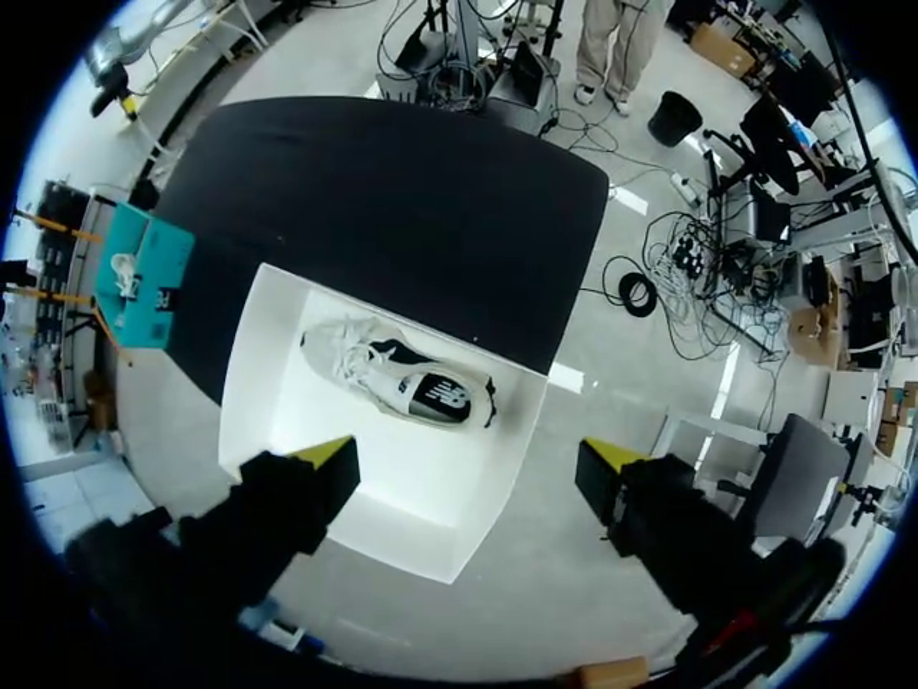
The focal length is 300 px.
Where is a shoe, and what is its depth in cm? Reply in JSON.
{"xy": [365, 355], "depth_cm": 37.5}
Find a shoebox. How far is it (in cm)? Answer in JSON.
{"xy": [435, 488], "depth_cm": 44.2}
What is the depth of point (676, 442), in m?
1.151
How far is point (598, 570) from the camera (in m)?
1.161
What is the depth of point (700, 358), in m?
1.169
